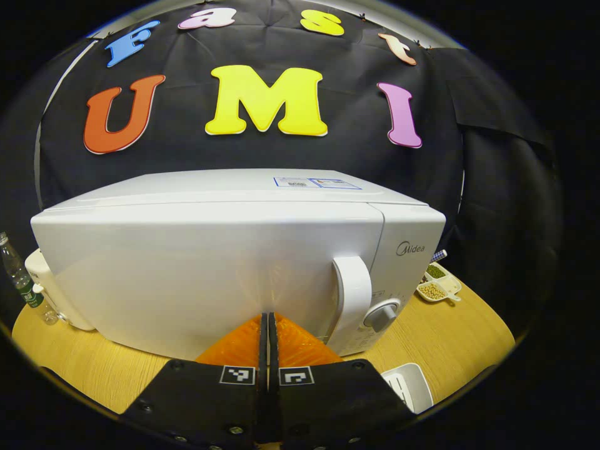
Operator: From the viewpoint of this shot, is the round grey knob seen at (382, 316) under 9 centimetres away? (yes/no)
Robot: No.
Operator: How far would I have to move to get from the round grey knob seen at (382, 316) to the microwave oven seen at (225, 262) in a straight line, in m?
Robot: Roughly 0.145 metres.
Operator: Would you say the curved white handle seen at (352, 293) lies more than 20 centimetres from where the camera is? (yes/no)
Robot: No.
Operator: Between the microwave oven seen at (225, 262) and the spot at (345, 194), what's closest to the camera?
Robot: The microwave oven seen at (225, 262).
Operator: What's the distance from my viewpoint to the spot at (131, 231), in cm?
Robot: Roughly 8.8 centimetres.
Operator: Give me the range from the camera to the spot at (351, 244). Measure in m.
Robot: Roughly 0.121 metres.
